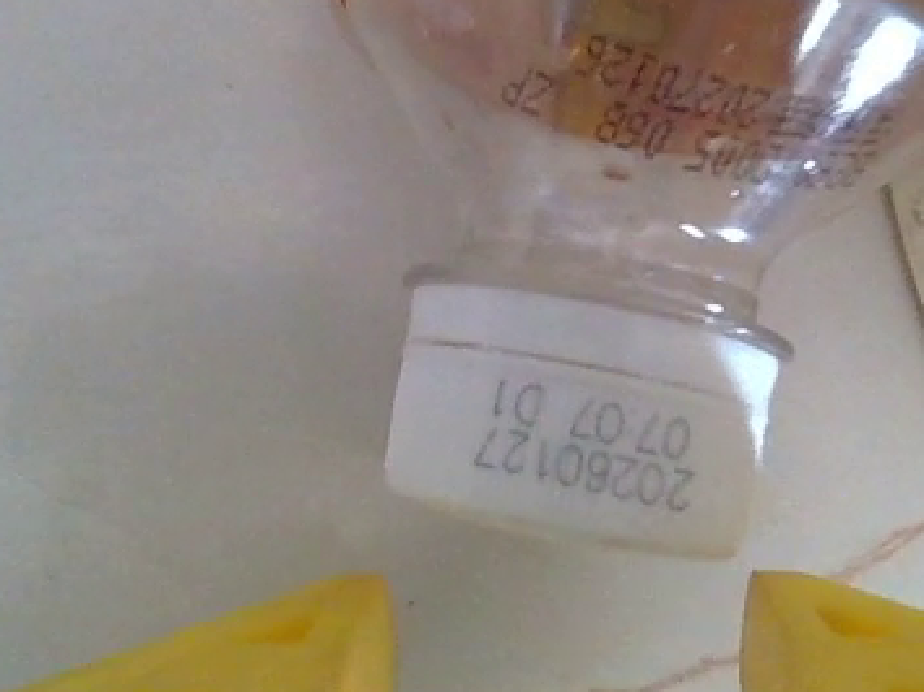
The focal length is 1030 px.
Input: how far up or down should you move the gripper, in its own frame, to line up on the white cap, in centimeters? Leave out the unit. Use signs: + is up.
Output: 2.9
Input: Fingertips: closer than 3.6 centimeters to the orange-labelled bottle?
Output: No
